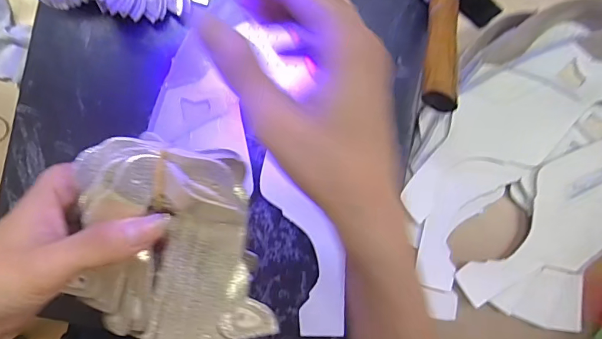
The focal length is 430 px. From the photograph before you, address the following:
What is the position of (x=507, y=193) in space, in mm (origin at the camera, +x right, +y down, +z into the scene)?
(171, 19, 376)

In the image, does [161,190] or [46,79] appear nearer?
[161,190]

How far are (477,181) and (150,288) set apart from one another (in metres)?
0.274

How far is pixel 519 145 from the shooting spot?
36.8cm

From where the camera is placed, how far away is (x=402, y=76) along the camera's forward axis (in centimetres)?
34.8

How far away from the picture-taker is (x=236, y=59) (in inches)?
7.61

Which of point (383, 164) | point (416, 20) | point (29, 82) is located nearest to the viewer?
point (383, 164)

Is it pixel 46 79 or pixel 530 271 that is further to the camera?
pixel 530 271

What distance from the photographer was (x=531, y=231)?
37.4 centimetres

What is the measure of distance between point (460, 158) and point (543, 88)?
0.088m

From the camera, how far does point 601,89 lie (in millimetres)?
363

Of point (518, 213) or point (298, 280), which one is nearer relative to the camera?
point (298, 280)

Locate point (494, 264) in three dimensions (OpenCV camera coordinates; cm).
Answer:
(15.8, 7.8, 37.1)

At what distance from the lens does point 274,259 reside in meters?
0.332

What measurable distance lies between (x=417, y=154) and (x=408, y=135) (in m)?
0.017

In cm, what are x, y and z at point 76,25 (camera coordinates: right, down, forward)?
(-17.5, -11.2, 31.2)

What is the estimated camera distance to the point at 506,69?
0.348 metres

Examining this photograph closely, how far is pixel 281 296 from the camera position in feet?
1.089

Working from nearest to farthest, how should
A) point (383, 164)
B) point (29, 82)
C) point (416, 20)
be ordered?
point (383, 164) → point (29, 82) → point (416, 20)

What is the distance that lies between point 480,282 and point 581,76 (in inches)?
7.25

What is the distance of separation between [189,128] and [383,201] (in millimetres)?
180

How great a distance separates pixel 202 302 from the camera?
0.210 m

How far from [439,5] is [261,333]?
0.258 m
